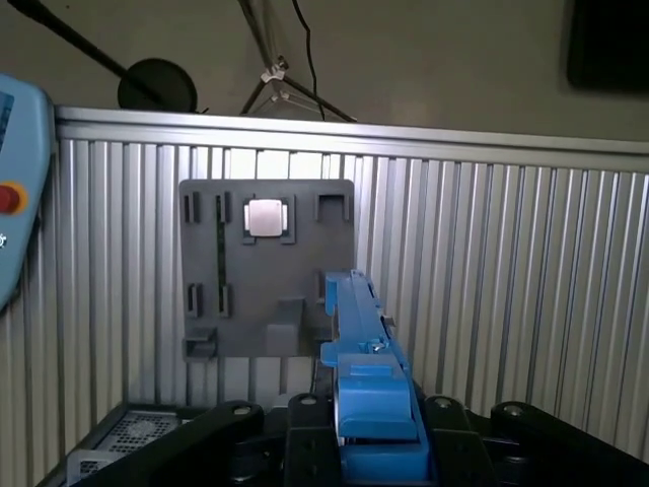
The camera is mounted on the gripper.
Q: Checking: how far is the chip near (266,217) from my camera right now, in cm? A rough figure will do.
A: 46 centimetres
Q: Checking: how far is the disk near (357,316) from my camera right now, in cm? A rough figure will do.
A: 18 centimetres
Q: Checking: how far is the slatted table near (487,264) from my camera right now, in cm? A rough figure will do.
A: 50 centimetres
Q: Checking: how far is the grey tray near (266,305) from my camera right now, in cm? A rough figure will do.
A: 48 centimetres
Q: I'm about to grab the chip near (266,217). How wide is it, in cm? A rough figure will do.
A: 5 centimetres
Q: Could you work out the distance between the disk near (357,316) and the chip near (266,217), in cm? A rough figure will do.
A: 30 centimetres
